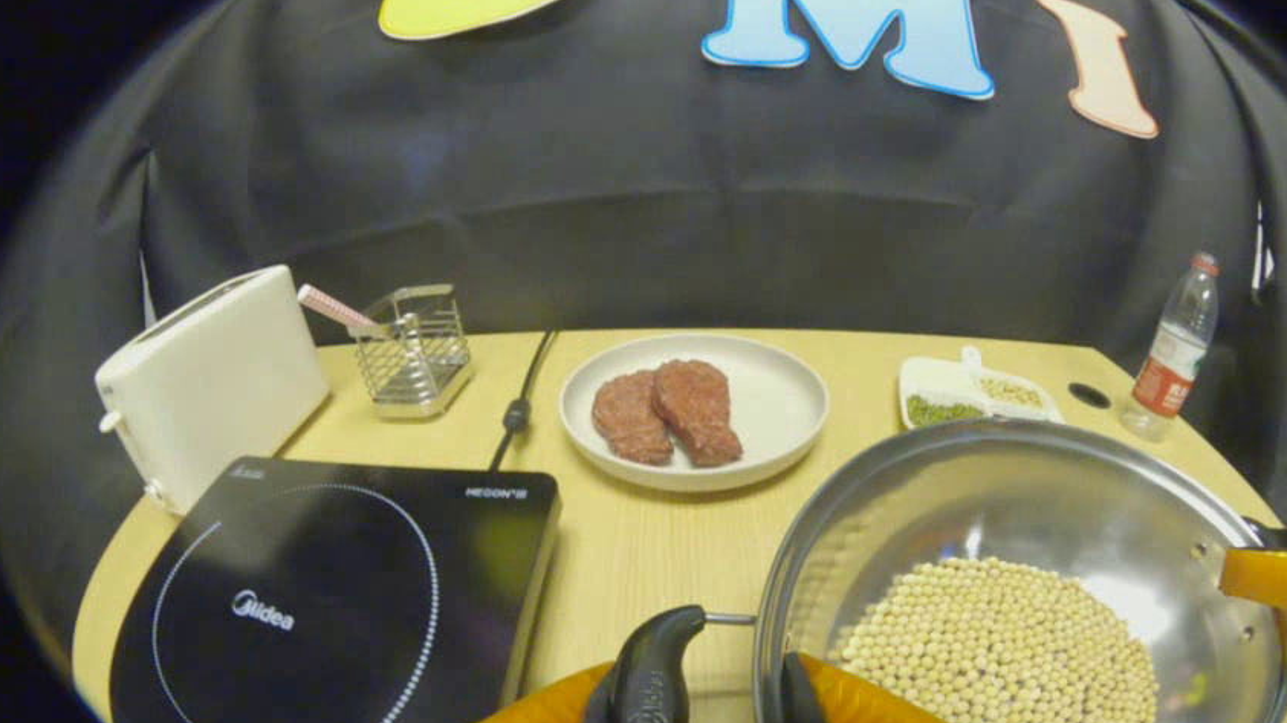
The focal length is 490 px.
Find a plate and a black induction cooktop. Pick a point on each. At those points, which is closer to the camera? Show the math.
Plate: pixel (777, 384), depth ≈ 44.3 cm
Black induction cooktop: pixel (369, 575), depth ≈ 18.7 cm
Comparison: 18.7 < 44.3
Answer: black induction cooktop
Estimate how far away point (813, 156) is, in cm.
46.7
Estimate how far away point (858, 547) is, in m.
0.203
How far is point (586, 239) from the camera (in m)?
0.513
